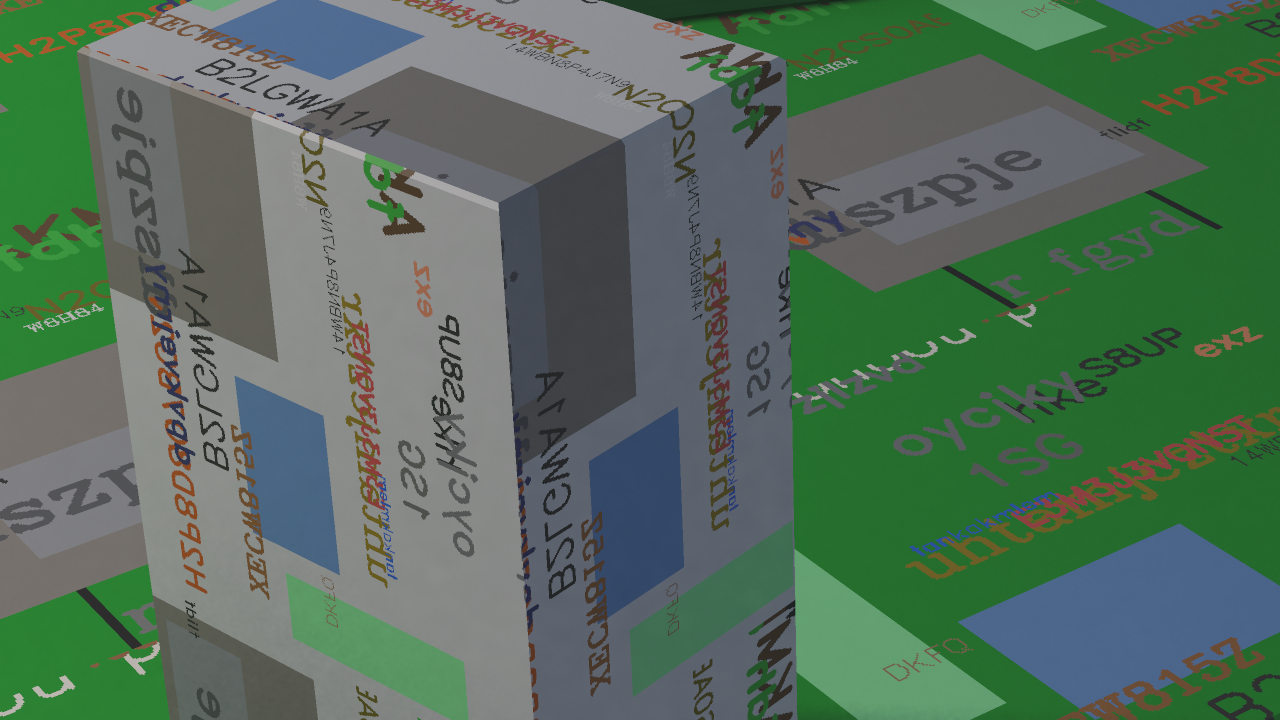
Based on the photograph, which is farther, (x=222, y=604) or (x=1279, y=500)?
(x=1279, y=500)

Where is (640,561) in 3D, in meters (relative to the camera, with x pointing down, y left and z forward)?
(0.032, 0.000, 0.492)

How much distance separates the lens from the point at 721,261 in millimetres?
484

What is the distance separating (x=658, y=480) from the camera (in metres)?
0.489

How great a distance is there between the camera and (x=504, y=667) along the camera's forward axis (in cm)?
48.3

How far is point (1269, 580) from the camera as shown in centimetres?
63.6

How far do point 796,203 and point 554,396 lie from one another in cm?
33.8

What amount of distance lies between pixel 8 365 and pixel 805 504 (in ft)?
0.653

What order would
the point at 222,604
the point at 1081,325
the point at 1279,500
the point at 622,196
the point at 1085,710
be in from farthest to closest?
the point at 1081,325 > the point at 1279,500 > the point at 1085,710 > the point at 222,604 > the point at 622,196

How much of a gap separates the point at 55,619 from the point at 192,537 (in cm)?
12.3

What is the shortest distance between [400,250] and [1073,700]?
0.205 meters

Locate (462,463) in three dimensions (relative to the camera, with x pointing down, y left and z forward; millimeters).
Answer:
(16, 27, 469)

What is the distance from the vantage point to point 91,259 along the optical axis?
0.781 m

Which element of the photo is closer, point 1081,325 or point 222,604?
point 222,604

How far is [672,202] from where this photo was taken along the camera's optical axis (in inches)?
18.48

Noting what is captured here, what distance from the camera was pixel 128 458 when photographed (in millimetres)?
696

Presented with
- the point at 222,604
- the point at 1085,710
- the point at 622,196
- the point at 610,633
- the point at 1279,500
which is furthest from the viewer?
the point at 1279,500

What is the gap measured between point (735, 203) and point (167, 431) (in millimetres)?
108

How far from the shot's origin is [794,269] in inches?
30.01

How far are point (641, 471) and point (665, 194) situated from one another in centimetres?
4.6

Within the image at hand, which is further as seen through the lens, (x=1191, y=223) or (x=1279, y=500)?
(x=1191, y=223)

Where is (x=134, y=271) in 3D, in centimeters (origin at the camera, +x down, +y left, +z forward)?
(-1.4, 8.3, 50.8)

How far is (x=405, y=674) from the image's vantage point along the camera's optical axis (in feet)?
1.647
